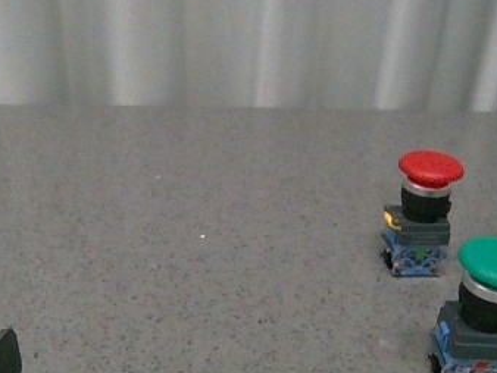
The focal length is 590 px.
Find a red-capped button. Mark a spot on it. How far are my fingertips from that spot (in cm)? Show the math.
Where the fingertips would meet: at (249, 343), depth ≈ 10.2 cm
Red-capped button: at (428, 168), depth ≈ 34.9 cm
Forward = object depth - fingertip depth = 34.9 - 10.2 = 24.7 cm
Right of the fingertips ≈ 12.8 cm
Down from the fingertips ≈ -5.2 cm
Distance = sqrt(forward^2 + right^2 + down^2) = sqrt(24.7^2 + 12.8^2 + (-5.2)^2) = 28.3 cm
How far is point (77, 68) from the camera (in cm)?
66.3
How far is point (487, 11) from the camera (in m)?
0.625
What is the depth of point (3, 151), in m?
0.552
